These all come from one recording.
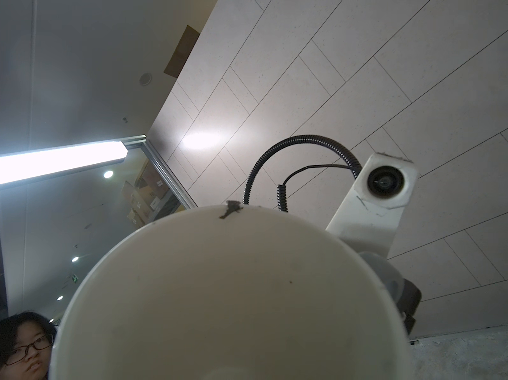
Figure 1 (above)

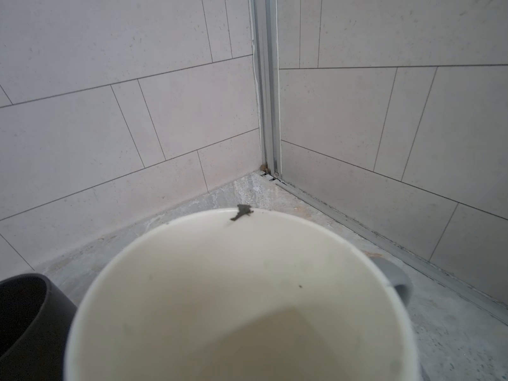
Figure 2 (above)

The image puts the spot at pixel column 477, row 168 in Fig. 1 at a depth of 46 cm.
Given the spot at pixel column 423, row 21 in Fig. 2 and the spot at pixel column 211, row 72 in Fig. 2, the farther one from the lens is the spot at pixel column 211, row 72 in Fig. 2.
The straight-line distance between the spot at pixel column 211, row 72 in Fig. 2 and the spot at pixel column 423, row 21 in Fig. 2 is 28 cm.
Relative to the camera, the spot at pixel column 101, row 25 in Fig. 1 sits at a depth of 148 cm.
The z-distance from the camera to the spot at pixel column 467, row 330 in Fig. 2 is 18 cm.
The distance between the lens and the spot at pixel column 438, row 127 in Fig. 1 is 47 cm.
